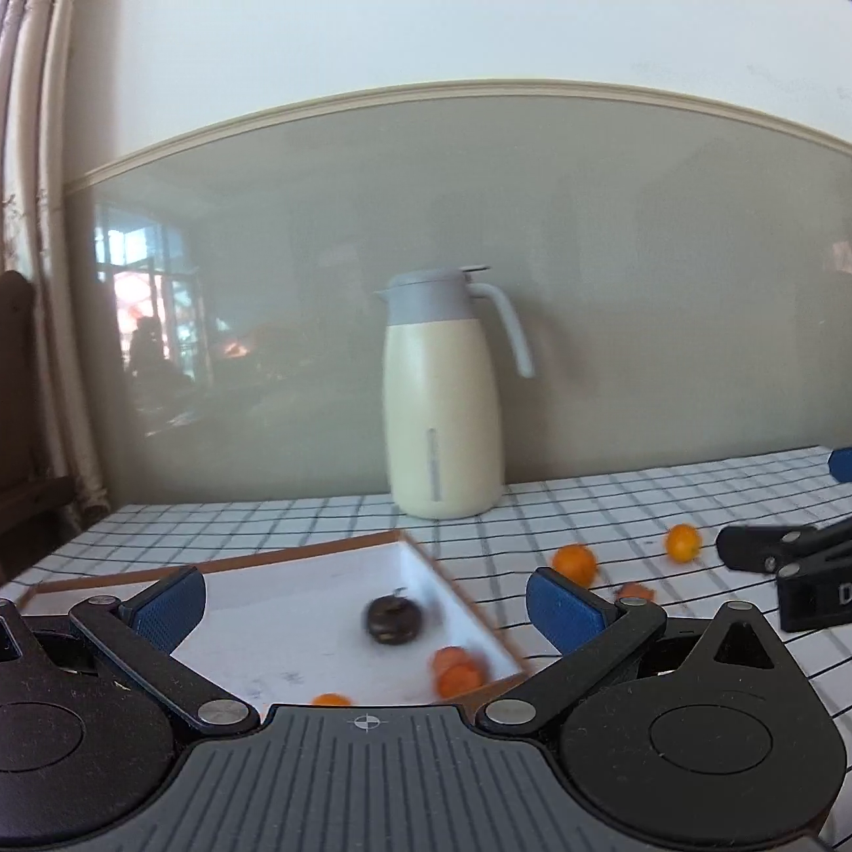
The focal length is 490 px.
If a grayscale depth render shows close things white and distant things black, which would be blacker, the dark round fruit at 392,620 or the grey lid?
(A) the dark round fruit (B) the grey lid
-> (B)
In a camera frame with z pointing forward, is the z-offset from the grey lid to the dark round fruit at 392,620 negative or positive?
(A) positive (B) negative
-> (B)
